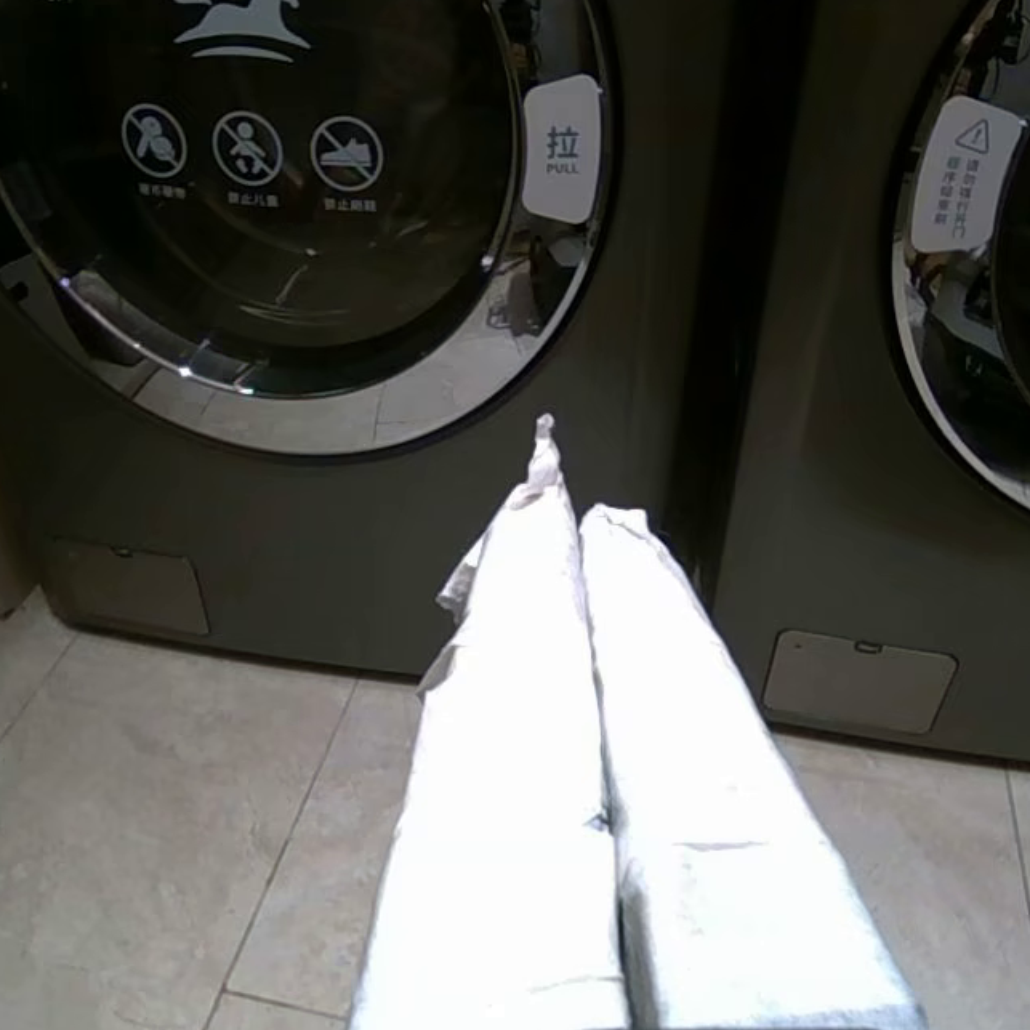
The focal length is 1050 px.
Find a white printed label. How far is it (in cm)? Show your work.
Position in the image: (973, 138)
Opposite edges: (920, 167), (1000, 191)
Span in pixels = √((1000 - 920)² + (191 - 167)²) = 84 px
Real span ≈ 5.6 cm
Depth = focal length × real span / span in pixels = 1050 × 5.6 / 84 = 70.0 cm
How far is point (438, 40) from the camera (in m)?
0.710
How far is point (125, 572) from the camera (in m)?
1.106
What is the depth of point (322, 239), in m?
0.822
